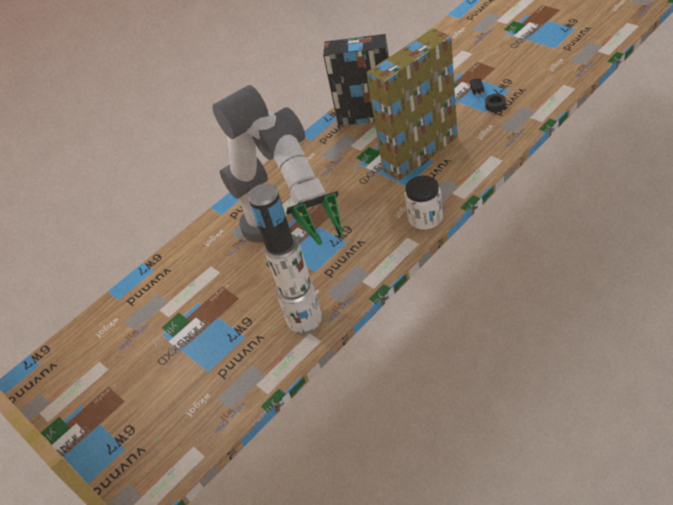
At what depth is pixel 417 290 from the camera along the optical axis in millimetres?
2366

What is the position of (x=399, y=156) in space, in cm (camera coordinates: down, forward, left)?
(-22.2, 174.5, -14.5)

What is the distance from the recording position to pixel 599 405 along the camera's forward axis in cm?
200.8

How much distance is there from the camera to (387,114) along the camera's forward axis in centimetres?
165.1

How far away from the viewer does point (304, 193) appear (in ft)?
4.540

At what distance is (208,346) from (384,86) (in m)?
0.656

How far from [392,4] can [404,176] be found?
6.448 ft

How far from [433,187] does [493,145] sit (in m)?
0.292

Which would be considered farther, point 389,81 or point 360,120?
point 360,120

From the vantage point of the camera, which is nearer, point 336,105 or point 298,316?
point 298,316

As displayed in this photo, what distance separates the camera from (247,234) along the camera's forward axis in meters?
1.722

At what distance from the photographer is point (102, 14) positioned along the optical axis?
391.7cm

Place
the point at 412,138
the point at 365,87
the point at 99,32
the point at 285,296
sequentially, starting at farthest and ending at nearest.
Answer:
the point at 99,32 → the point at 365,87 → the point at 412,138 → the point at 285,296

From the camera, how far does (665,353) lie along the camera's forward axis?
2.076 meters

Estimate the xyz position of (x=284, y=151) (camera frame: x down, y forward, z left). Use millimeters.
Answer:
(-187, 1404, 96)

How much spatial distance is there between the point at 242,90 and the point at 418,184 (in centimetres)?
44.9

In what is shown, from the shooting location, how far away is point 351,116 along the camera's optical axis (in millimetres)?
1944
